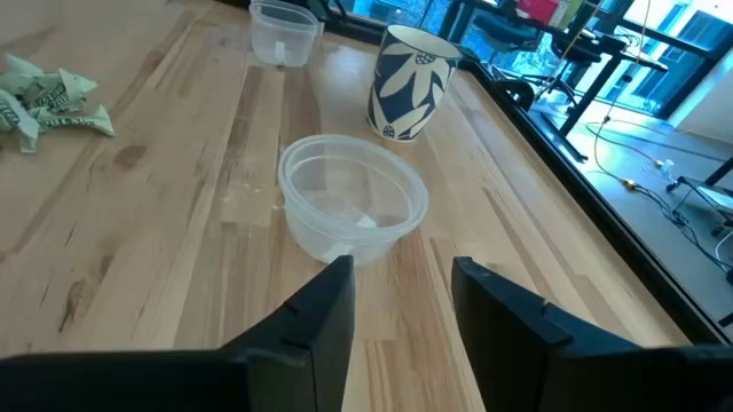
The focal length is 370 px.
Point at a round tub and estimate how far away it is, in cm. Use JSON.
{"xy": [352, 207], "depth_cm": 31.7}
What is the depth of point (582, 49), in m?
2.81
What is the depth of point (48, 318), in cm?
18.1
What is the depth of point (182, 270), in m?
0.22
